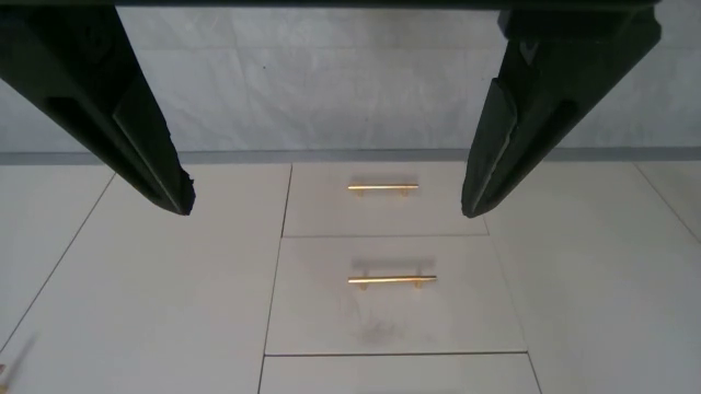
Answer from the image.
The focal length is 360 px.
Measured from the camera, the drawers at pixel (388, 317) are 59 cm away.
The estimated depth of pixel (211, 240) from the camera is 73 cm.
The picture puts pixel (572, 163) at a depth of 89 cm.
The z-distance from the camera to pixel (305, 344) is 57 cm.
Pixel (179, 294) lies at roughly 64 cm from the camera.
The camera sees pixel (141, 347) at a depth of 57 cm.
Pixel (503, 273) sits 65 cm from the camera.
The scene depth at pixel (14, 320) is 60 cm.
